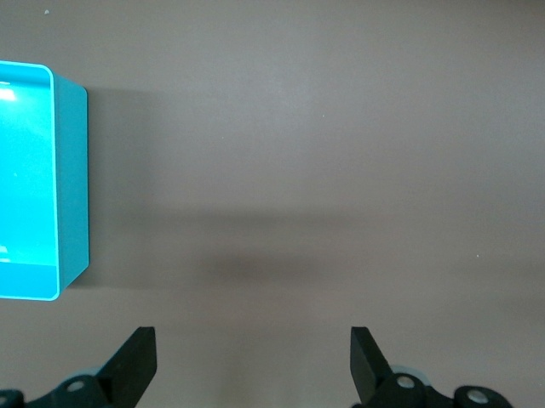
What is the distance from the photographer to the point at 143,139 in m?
0.53

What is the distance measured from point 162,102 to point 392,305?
1.740 feet

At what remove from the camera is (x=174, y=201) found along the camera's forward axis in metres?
0.55

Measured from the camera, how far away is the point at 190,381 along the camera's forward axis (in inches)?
24.31

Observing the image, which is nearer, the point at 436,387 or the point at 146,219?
the point at 146,219

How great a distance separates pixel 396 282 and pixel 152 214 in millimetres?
444

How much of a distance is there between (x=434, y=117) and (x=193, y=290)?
50.4 cm

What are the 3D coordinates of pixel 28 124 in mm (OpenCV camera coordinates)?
(-391, -132, 519)

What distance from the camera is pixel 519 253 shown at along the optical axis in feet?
1.95

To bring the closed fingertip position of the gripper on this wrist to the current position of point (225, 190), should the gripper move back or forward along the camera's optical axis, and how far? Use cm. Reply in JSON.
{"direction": "forward", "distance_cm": 38.6}

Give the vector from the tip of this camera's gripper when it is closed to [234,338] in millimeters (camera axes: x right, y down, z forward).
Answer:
(-64, 179, 440)

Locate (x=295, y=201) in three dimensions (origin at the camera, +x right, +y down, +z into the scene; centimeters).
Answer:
(3.4, -1.1, 55.8)

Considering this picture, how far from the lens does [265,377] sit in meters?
0.62

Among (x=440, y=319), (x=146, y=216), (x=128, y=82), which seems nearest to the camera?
(x=128, y=82)

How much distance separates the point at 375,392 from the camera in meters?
0.11

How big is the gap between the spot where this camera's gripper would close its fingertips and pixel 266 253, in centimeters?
41.0

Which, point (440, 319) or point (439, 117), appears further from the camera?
point (440, 319)

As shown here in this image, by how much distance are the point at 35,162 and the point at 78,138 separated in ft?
0.35

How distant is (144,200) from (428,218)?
0.49m

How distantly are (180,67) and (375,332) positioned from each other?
570mm

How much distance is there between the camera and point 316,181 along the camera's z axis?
55.3 centimetres

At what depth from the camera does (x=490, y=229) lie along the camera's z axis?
58.2 cm

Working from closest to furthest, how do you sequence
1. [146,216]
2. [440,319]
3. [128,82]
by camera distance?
[128,82] → [146,216] → [440,319]

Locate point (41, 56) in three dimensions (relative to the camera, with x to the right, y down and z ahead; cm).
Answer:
(-35.7, -23.1, 49.9)

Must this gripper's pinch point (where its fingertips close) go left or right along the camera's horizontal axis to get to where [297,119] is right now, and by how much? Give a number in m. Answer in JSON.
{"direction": "right", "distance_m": 0.047}

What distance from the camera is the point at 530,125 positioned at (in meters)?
0.55
